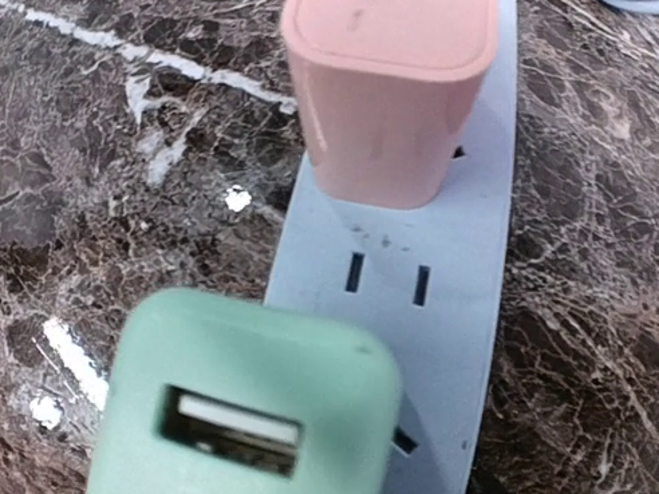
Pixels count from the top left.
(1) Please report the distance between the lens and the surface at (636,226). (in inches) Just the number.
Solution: 4.5
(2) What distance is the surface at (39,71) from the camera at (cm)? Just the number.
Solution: 14.2
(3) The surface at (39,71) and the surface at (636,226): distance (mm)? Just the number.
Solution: 210
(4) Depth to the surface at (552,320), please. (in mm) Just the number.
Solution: 107
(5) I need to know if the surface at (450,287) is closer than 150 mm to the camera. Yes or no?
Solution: yes
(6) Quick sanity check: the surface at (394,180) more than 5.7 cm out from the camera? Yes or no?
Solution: yes
